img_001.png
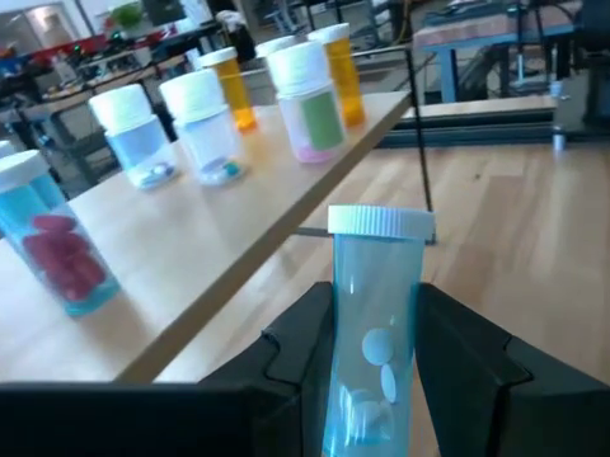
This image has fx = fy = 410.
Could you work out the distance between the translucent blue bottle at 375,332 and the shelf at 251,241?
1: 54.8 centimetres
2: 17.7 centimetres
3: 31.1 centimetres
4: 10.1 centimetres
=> 4
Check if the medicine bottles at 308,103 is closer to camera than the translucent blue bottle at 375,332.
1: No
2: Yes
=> 1
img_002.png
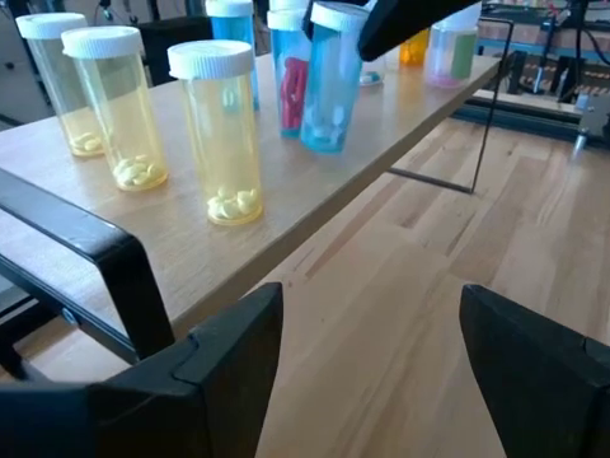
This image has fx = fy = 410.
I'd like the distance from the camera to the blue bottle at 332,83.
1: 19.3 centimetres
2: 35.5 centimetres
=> 1
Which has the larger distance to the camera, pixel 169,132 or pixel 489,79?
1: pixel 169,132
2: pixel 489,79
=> 2
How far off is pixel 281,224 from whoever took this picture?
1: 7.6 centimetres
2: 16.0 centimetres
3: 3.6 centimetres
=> 2
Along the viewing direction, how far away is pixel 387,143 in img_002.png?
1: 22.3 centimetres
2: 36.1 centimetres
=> 1
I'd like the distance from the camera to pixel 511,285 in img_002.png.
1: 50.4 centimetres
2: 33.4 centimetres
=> 2
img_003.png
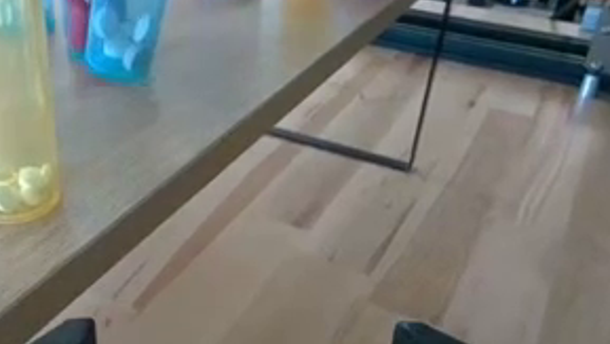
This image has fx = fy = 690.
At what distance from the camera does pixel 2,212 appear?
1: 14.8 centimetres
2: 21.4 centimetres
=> 1
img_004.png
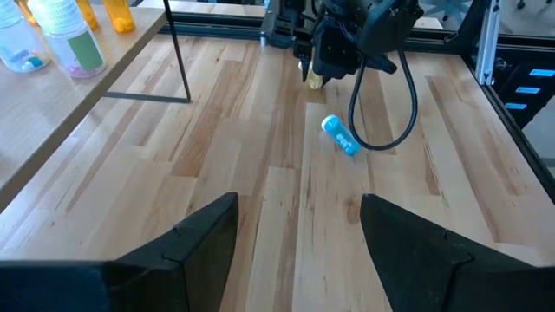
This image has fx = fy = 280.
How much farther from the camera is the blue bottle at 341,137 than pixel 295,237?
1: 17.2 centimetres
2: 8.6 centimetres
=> 2
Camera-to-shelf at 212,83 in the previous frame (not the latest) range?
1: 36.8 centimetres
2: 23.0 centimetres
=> 2
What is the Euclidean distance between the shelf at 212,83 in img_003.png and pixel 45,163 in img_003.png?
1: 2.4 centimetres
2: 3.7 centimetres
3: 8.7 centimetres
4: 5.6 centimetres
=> 3
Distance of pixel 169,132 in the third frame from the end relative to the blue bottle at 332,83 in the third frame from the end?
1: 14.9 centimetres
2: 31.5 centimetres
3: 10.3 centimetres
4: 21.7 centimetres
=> 3
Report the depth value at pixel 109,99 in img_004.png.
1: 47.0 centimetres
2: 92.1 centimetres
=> 1
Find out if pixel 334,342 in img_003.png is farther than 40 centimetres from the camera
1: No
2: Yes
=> 1
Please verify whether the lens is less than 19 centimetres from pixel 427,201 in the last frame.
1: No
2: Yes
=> 1
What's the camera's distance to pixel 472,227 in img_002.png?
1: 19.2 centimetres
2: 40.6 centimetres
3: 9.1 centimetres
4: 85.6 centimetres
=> 2
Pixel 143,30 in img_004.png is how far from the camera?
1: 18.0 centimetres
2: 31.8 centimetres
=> 2
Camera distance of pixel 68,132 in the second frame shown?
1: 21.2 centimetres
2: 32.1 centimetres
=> 1
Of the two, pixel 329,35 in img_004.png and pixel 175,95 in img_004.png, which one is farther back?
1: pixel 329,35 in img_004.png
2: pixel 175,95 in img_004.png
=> 2
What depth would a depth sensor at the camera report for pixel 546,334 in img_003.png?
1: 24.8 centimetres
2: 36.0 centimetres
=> 2
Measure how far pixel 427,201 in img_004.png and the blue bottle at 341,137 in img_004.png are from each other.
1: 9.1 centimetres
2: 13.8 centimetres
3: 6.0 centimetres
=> 2
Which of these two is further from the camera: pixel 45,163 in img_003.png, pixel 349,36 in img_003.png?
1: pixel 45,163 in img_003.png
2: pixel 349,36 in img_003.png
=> 2
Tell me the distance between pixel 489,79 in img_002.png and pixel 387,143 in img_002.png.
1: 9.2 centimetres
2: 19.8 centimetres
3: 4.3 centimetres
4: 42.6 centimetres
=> 2
